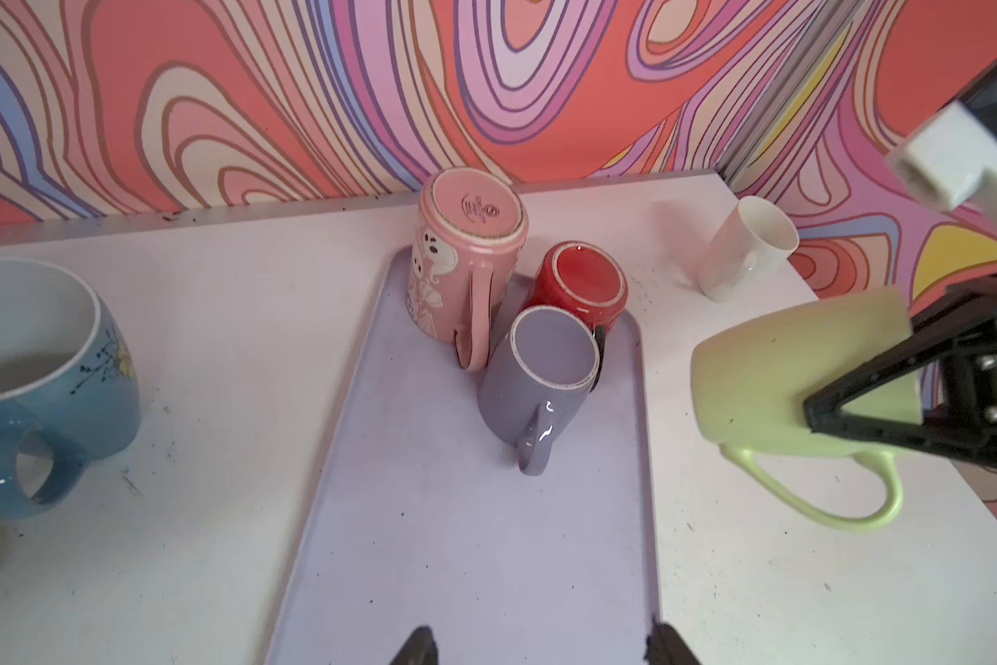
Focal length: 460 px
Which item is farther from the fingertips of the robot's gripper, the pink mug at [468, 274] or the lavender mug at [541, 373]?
the pink mug
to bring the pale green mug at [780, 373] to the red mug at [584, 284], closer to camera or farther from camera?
farther
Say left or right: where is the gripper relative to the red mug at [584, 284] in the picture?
left
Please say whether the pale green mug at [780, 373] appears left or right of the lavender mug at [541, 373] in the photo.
right
